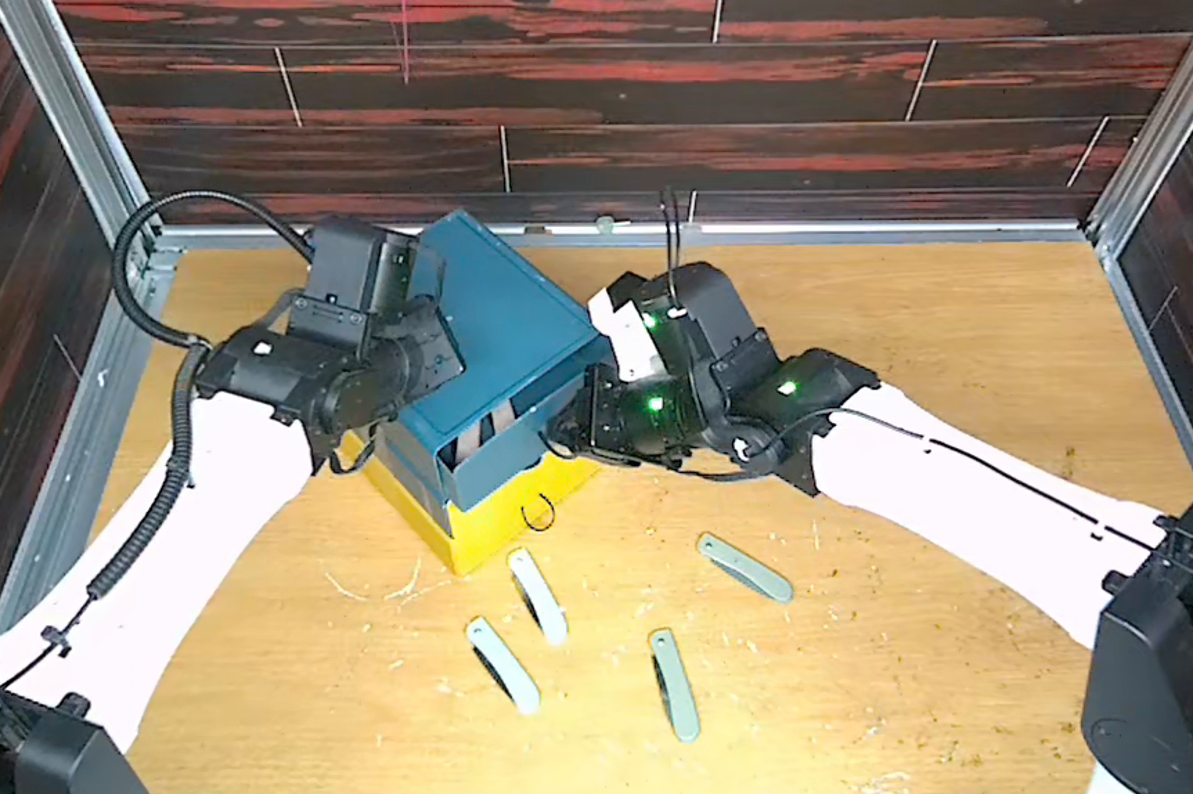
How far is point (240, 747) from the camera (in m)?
0.855
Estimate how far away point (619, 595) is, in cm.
94.3
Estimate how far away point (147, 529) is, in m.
0.482
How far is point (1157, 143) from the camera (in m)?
1.126
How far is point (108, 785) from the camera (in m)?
0.422
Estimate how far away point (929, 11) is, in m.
1.015
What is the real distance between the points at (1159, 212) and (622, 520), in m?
0.733
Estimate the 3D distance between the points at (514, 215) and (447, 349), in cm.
55.8
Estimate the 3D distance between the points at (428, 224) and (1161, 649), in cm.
66.2
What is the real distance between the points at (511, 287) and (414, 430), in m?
0.173
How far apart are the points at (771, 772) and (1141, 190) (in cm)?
80.5
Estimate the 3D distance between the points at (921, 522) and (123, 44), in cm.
91.5
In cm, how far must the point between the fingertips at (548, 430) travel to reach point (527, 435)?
1.8
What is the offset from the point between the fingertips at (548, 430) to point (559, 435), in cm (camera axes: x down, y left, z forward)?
0.1, -0.9, -2.2
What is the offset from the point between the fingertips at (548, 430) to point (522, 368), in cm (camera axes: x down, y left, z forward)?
-5.1, 2.1, -0.4
